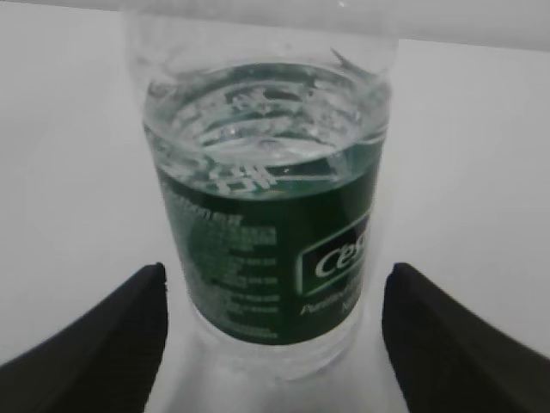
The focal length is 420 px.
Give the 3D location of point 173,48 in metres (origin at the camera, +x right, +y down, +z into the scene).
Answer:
(-0.089, -0.123, 0.365)

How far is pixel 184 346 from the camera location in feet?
0.502

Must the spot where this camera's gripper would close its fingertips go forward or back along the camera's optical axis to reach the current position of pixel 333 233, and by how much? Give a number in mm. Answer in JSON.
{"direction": "back", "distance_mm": 23}

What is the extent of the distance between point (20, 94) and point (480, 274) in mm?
320

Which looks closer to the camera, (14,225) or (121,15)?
(14,225)

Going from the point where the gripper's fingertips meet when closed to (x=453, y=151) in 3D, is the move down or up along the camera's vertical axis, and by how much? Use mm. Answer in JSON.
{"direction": "up", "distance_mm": 48}

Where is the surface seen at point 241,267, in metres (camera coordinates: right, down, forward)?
(-0.008, 0.018, 0.101)

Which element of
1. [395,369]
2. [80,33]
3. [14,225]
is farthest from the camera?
[80,33]

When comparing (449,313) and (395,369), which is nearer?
(449,313)

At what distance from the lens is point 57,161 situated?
24.5cm

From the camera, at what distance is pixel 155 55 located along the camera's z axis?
0.355 meters

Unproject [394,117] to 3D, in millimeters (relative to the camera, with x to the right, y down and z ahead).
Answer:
(75, -47, 269)

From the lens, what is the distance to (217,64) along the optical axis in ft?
1.114

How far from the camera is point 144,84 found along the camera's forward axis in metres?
0.315

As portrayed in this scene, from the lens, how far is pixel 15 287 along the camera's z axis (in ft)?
0.578

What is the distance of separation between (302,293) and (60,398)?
0.059 metres

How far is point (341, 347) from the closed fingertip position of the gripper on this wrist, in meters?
0.038

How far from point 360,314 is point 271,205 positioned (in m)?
0.085

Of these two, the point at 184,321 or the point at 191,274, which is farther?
the point at 184,321

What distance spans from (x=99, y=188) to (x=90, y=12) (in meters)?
0.302

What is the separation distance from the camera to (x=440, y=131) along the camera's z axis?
254mm

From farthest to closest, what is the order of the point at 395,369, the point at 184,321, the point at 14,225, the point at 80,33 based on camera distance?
the point at 80,33 → the point at 14,225 → the point at 184,321 → the point at 395,369

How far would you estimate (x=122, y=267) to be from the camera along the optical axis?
0.599ft

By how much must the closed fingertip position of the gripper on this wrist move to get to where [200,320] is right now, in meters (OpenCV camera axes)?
(-0.022, 0.014, 0.009)

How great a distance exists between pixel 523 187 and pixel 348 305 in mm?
140

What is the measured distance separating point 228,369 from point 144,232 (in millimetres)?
81

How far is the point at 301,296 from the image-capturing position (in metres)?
0.107
